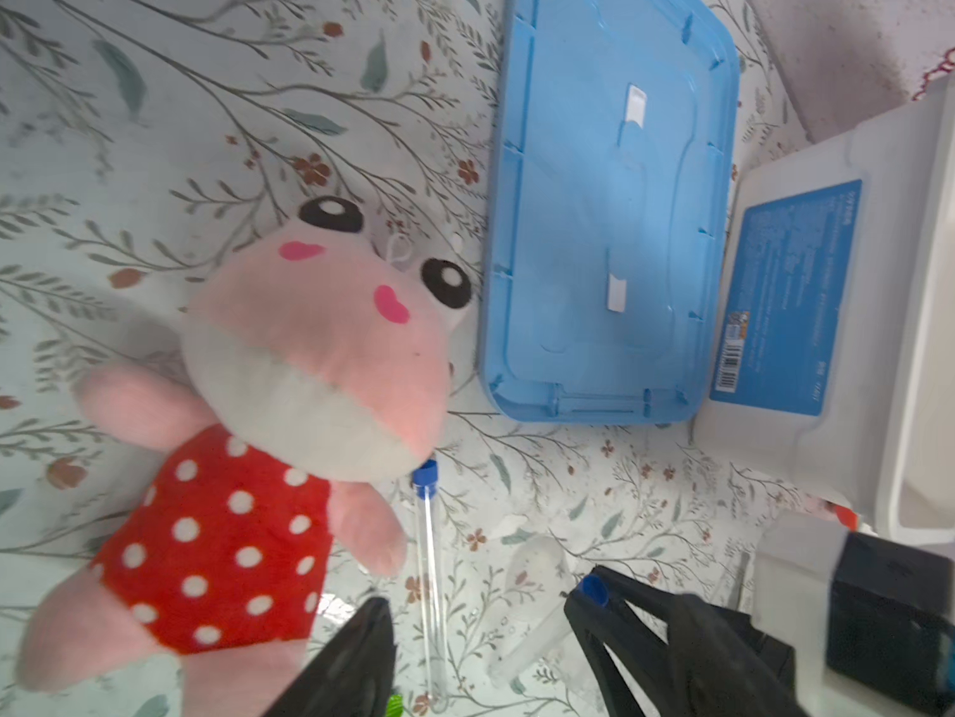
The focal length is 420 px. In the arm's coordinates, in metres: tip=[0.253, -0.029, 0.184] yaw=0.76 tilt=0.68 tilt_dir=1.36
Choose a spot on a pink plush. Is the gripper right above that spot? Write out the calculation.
Pink plush: pixel (309, 368)
Going straight down, the gripper lands at: (390, 479)
Error right in the image ≈ -0.030 m
Error up in the image ≈ 0.048 m
Image right, in the arm's axes = (cos(yaw), sin(yaw)) = (cos(0.76), sin(0.76)) = (0.725, 0.689)
Image up, in the arm's axes = (-sin(yaw), cos(yaw)) = (-0.689, 0.725)
Move = error right · image right + error up · image up = -0.030 · (0.725, 0.689) + 0.048 · (-0.689, 0.725) = (-0.055, 0.014) m
Target = tip + move = (0.253, -0.029) + (-0.055, 0.014) = (0.198, -0.015) m
Distance to move = √((-0.055)² + 0.014²) = 0.057 m
Lined up (within 0.02 m)? 0.057 ≥ 0.02, so no
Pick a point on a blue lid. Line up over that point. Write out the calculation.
Blue lid: pixel (609, 216)
Going straight down, the gripper lands at: (390, 479)
Error right in the image ≈ 0.193 m
Error up in the image ≈ 0.144 m
Image right, in the arm's axes = (cos(yaw), sin(yaw)) = (cos(0.76), sin(0.76)) = (0.725, 0.689)
Image up, in the arm's axes = (-sin(yaw), cos(yaw)) = (-0.689, 0.725)
Move = error right · image right + error up · image up = 0.193 · (0.725, 0.689) + 0.144 · (-0.689, 0.725) = (0.041, 0.237) m
Target = tip + move = (0.253, -0.029) + (0.041, 0.237) = (0.294, 0.208) m
Distance to move = √(0.041² + 0.237²) = 0.241 m
Lined up already (within 0.02 m)? 0.241 ≥ 0.02, so no
